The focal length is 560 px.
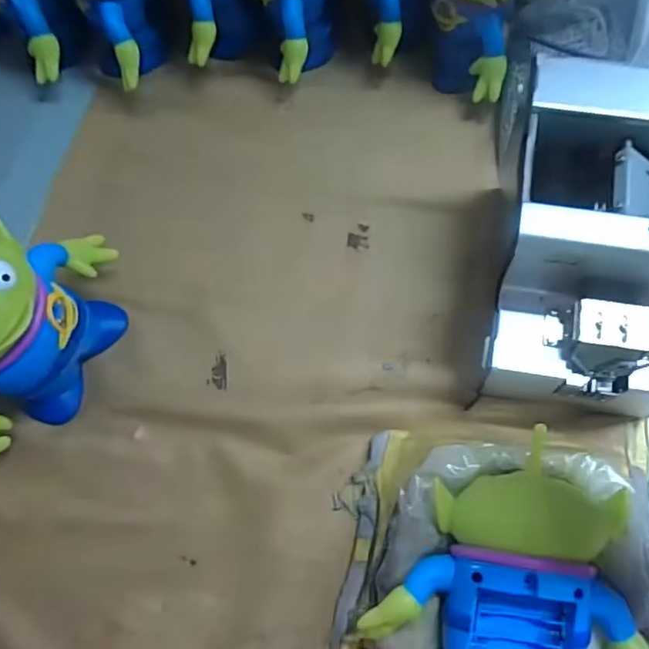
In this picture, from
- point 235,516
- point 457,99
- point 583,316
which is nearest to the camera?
point 583,316

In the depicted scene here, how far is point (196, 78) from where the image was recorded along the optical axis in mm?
535

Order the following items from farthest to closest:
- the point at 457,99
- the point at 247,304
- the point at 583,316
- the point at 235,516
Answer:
the point at 457,99 → the point at 247,304 → the point at 235,516 → the point at 583,316

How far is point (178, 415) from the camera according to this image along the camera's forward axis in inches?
16.67

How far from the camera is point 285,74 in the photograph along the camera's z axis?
0.482m

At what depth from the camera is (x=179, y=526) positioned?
1.316 ft

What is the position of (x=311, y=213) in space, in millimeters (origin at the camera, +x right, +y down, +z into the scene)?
(-7, -90, 465)

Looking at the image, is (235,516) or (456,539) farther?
(235,516)

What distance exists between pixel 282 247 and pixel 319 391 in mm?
123

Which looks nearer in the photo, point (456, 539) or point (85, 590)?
point (456, 539)

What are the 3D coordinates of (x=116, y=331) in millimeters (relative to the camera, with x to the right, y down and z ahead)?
(-151, 6, 448)

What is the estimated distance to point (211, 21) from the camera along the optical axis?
0.487m

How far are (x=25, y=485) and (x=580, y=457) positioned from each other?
1.252 feet

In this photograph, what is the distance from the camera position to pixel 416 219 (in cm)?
45.2

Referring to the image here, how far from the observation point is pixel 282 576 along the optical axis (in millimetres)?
376

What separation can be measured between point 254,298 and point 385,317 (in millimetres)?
102

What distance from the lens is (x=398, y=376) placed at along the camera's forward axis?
1.336 ft

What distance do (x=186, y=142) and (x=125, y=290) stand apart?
14.5cm

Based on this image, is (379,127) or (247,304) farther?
(379,127)

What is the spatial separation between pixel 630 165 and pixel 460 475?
0.206 metres

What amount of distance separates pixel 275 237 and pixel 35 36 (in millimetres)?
262

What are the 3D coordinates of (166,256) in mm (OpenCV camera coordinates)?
(-119, -53, 462)

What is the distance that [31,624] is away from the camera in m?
0.403
